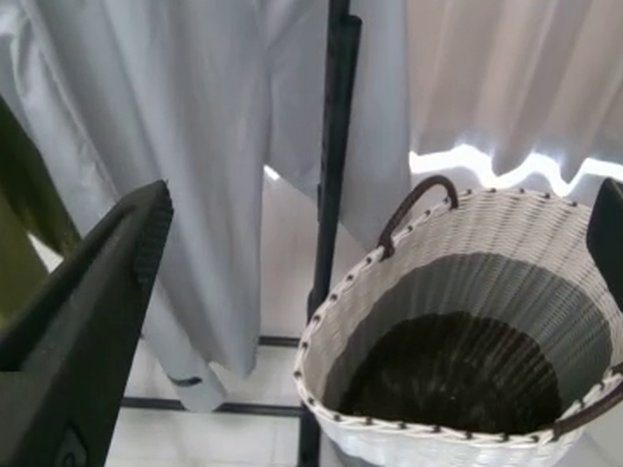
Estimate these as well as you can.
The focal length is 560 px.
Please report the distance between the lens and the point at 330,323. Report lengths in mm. Roughly 709 mm
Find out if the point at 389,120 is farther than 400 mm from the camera Yes
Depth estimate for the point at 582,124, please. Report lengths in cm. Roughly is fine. Roughly 134 cm
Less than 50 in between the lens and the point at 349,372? Yes
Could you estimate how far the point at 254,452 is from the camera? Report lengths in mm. Roughly 1015 mm
